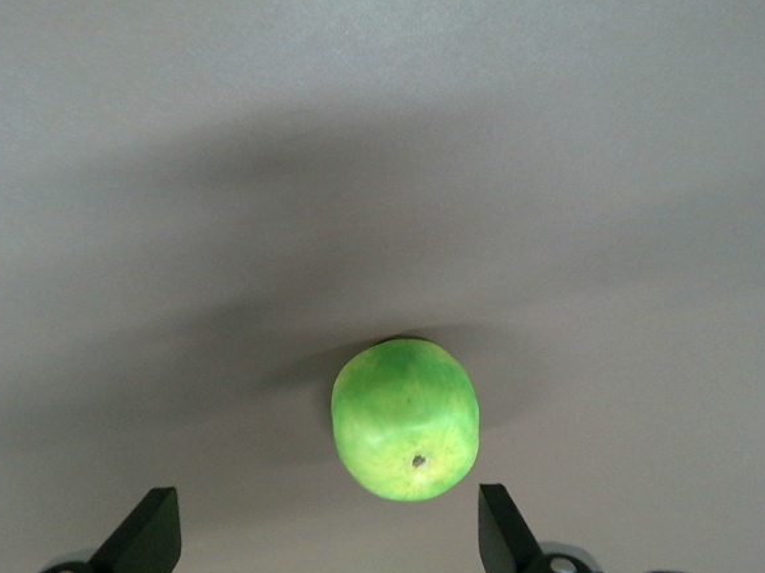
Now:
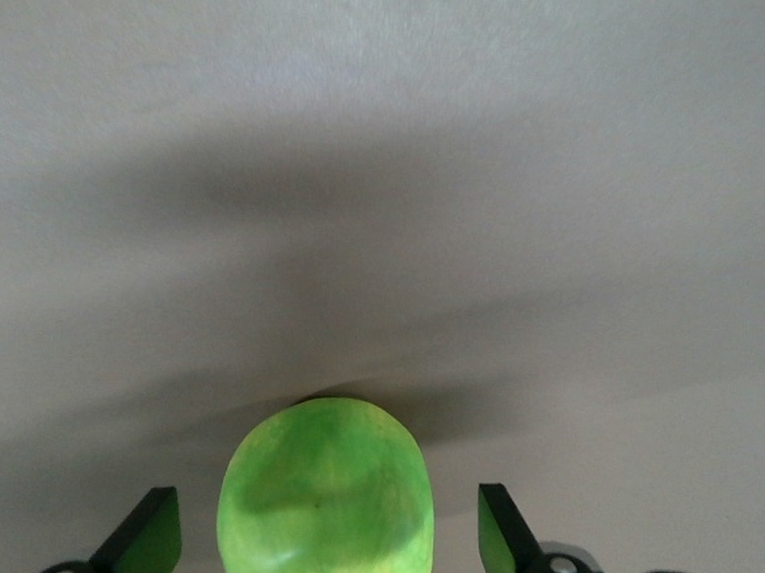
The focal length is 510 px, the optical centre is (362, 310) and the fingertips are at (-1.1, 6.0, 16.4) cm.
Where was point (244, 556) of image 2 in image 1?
[360, 434]
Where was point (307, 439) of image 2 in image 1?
[396, 362]
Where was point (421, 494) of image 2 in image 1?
[472, 399]
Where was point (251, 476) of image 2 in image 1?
[359, 386]
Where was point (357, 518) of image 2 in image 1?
[435, 408]
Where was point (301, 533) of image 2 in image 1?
[399, 417]
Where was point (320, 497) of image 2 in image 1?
[411, 395]
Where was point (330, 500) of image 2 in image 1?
[417, 397]
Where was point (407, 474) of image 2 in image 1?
[462, 385]
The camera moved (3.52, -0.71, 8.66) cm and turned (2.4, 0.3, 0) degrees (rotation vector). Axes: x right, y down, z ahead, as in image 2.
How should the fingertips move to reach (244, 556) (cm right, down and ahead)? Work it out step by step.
Same point in image 1: (360, 434)
Lens distortion: small
Without the rotation = (360, 434) rotated by (-2.4, -0.3, 0) degrees = (357, 457)
Shift in x = 357 - 244 = 113 px
Pixels from centre = 357 - 362 = -5 px
Depth = (focal length × move right - pixels from centre × move ahead) / shift = (510 × 3.52 - (-5) × 8.66) / 113 = (1795.2 - (-43.3)) / 113 = 1838.5 / 113 = 16.3 cm
Right of the camera = (x - centre x) × depth / focal length = (244 - 362) × 16.3 / 510 = -3.8 cm
Down from the camera = (y - centre y) × depth / focal length = (556 - 310) × 16.3 / 510 = 7.9 cm
From the fingertips = (right, down, depth) - fingertips = (-3.8, 7.9, 16.3) - (-1.1, 6.0, 16.4) = (-2.7, 1.9, -0.1) cm
Between the fingers? no
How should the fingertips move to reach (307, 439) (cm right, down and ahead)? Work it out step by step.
Same point in image 1: (396, 362)
Lens distortion: small
Without the rotation = (396, 362) rotated by (-2.4, -0.3, 0) degrees = (393, 384)
Shift in x = 393 - 307 = 86 px
Pixels from centre = 393 - 362 = 31 px
Depth = (focal length × move right - pixels from centre × move ahead) / shift = (510 × 3.52 - 31 × 8.66) / 86 = (1795.2 - 268.46) / 86 = 1526.74 / 86 = 17.8 cm
Right of the camera = (x - centre x) × depth / focal length = (307 - 362) × 17.8 / 510 = -1.9 cm
Down from the camera = (y - centre y) × depth / focal length = (439 - 310) × 17.8 / 510 = 4.5 cm
From the fingertips = (right, down, depth) - fingertips = (-1.9, 4.5, 17.8) - (-1.1, 6.0, 16.4) = (-0.8, -1.5, 1.4) cm
Between the fingers? no
